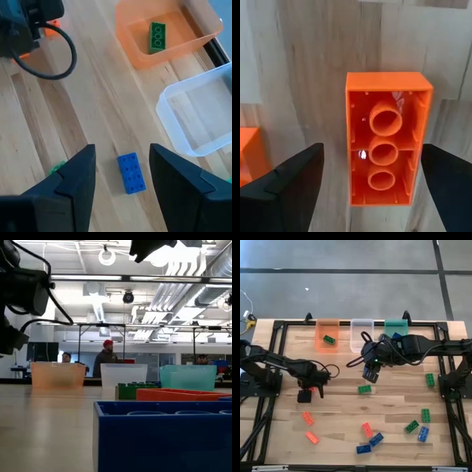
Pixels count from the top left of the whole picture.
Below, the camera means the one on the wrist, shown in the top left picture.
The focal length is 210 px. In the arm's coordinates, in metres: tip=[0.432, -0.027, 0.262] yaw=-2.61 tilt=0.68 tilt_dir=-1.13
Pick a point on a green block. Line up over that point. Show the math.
Green block: pixel (157, 36)
Spot straight below the gripper: (99, 174)
Gap right in the image ≈ 0.115 m
Gap up in the image ≈ 0.280 m
Image right, in the arm's axes = (cos(yaw), sin(yaw)) = (cos(-2.61), sin(-2.61)) = (-0.862, -0.507)
Image up, in the arm's axes = (-sin(yaw), cos(yaw)) = (0.507, -0.862)
Move = gap right · image right + gap up · image up = 0.115 · (-0.862, -0.507) + 0.280 · (0.507, -0.862) = (0.043, -0.300) m
Goal = tip + move = (0.432, -0.027) + (0.043, -0.300) = (0.475, -0.327) m
Length of the move = √(0.043² + (-0.300)²) = 0.303 m
Lined up before moving (within 0.02 m)? 0.303 ≥ 0.02, so no
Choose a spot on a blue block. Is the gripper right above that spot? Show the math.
Blue block: pixel (131, 173)
Spot straight below the gripper: (99, 174)
Gap right in the image ≈ 0.053 m
Gap up in the image ≈ 0.001 m
Image right, in the arm's axes = (cos(yaw), sin(yaw)) = (cos(-2.61), sin(-2.61)) = (-0.862, -0.507)
Image up, in the arm's axes = (-sin(yaw), cos(yaw)) = (0.507, -0.862)
Move = gap right · image right + gap up · image up = 0.053 · (-0.862, -0.507) + 0.001 · (0.507, -0.862) = (-0.045, -0.028) m
Goal = tip + move = (0.432, -0.027) + (-0.045, -0.028) = (0.387, -0.055) m
Length of the move = √((-0.045)² + (-0.028)²) = 0.053 m
Lined up (within 0.02 m)? 0.053 ≥ 0.02, so no
